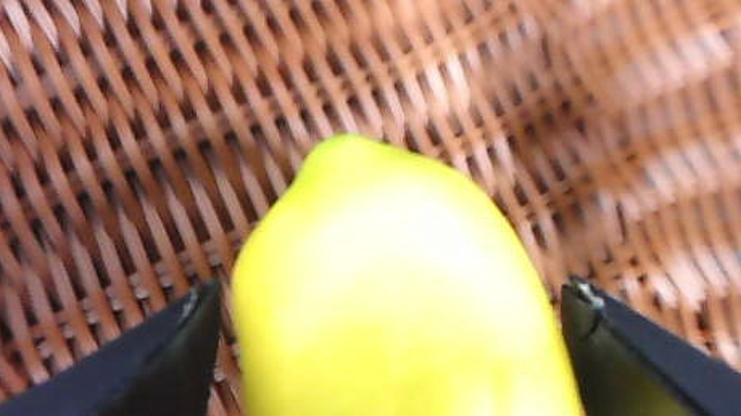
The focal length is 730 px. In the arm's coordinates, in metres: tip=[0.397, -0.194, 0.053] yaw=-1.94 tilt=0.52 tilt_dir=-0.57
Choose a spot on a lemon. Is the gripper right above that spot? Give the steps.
Lemon: pixel (406, 357)
Where the gripper would land: (393, 303)
Error right in the picture ≈ -0.002 m
Error up in the picture ≈ -0.006 m
Picture right, in the arm's axes = (cos(yaw), sin(yaw)) = (cos(-1.94), sin(-1.94)) = (-0.361, -0.933)
Picture up, in the arm's axes = (-sin(yaw), cos(yaw)) = (0.933, -0.361)
Move = error right × picture right + error up × picture up = -0.002 × (-0.361, -0.933) + (-0.006) × (0.933, -0.361) = (-0.005, 0.004) m
Goal = tip + move = (0.397, -0.194) + (-0.005, 0.004) = (0.392, -0.190) m
Distance to move = √((-0.005)² + 0.004²) = 0.006 m
Lined up (within 0.02 m)? 0.006 < 0.02, so yes
